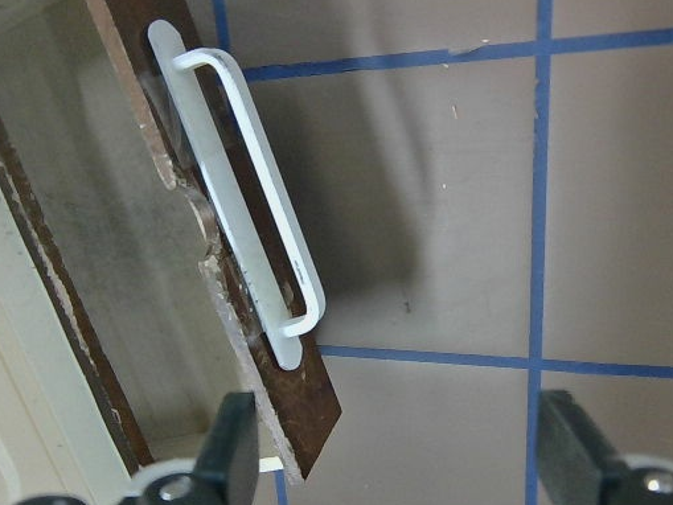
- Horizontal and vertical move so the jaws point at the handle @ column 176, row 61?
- Left 10.7 cm; up 10.8 cm
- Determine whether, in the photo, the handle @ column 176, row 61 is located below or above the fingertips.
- Above
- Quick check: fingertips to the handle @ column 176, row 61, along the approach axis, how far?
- Approx. 18.3 cm
